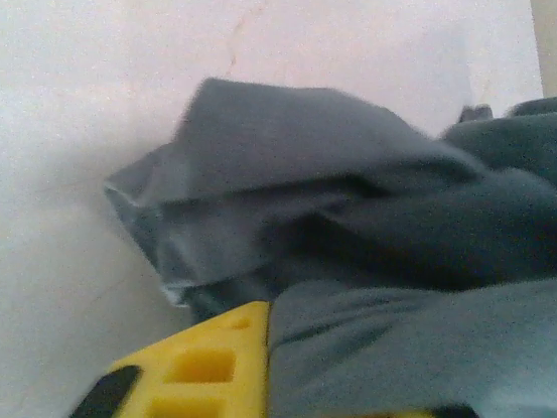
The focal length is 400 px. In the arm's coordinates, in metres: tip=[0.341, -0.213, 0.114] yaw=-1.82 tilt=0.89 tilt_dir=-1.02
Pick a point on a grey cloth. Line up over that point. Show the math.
Grey cloth: pixel (501, 350)
Where the gripper would land: (272, 323)
Error right in the picture ≈ 0.001 m
Error up in the picture ≈ 0.004 m
Picture right, in the arm's axes = (cos(yaw), sin(yaw)) = (cos(-1.82), sin(-1.82)) = (-0.247, -0.969)
Picture up, in the arm's axes = (-sin(yaw), cos(yaw)) = (0.969, -0.247)
Move = error right × picture right + error up × picture up = 0.001 × (-0.247, -0.969) + 0.004 × (0.969, -0.247) = (0.004, -0.002) m
Goal = tip + move = (0.341, -0.213) + (0.004, -0.002) = (0.345, -0.215) m
Distance to move = √(0.004² + (-0.002)²) = 0.004 m
Lined up to begin with (within 0.02 m)? 0.004 < 0.02, so yes
